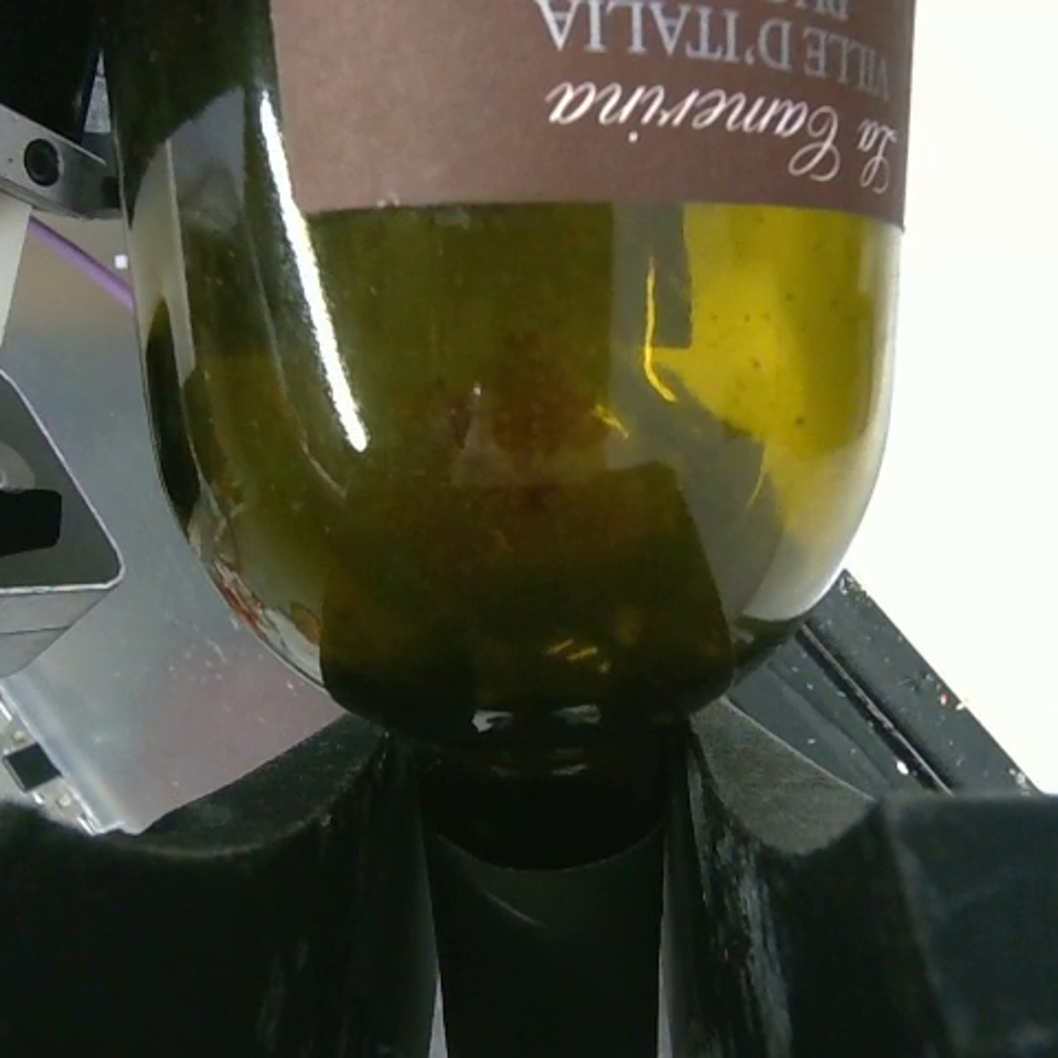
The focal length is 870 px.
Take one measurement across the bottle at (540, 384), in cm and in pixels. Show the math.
Real size ≈ 7.4 cm
Edge pixels: (148, 384), (889, 384)
Apparent size = 889 − 148 = 741 px
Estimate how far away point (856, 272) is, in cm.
7.9
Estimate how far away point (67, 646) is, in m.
0.590
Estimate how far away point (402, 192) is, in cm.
6.5
